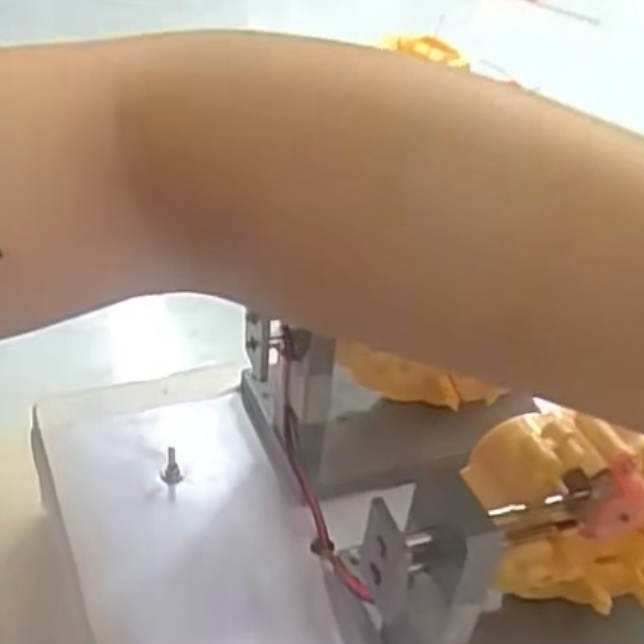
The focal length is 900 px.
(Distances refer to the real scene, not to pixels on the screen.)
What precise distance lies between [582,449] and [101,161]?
5.92 inches

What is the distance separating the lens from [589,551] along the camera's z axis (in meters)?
0.280

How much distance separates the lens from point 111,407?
361mm

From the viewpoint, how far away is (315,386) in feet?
0.999

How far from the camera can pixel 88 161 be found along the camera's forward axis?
0.248 meters

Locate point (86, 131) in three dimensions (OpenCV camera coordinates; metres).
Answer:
(-0.062, -0.048, 0.241)

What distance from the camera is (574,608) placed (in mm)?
292

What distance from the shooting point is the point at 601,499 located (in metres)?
0.244

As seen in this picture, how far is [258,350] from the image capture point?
302 mm

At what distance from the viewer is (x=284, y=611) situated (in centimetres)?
29.0

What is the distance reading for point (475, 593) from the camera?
0.227 m

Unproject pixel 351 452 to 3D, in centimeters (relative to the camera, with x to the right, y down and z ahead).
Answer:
(1.1, 5.1, 34.5)

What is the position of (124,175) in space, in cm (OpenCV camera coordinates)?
(-5.4, -3.8, 24.9)

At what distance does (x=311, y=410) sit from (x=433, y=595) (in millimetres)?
90
